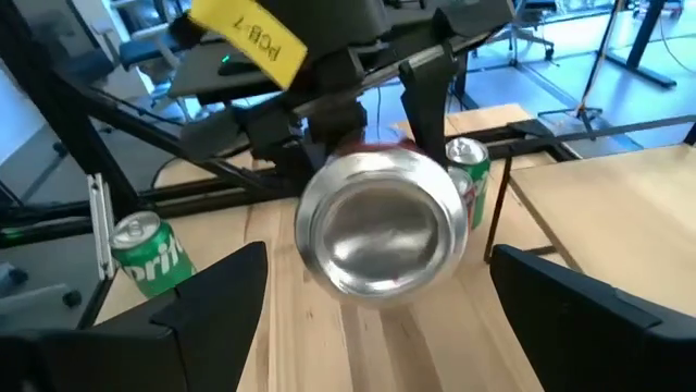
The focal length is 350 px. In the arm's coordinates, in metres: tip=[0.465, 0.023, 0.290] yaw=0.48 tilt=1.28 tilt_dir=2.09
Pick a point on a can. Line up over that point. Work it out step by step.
Can: at (148, 252)
Spot straight below the gripper: below the picture
Gap right in the picture ≈ -0.259 m
Gap up in the picture ≈ 0.190 m
Picture right, in the arm's axes = (cos(yaw), sin(yaw)) = (cos(0.48), sin(0.48)) = (0.887, 0.462)
Picture up, in the arm's axes = (-sin(yaw), cos(yaw)) = (-0.462, 0.887)
Move = gap right * picture right + gap up * picture up = -0.259 * (0.887, 0.462) + 0.190 * (-0.462, 0.887) = (-0.318, 0.049) m
New position = tip + move = (0.465, 0.023) + (-0.318, 0.049) = (0.147, 0.072) m
Length of the move = sqrt((-0.318)^2 + 0.049^2) = 0.322 m
Already lined up (within 0.02 m)? 0.322 >= 0.02, so no
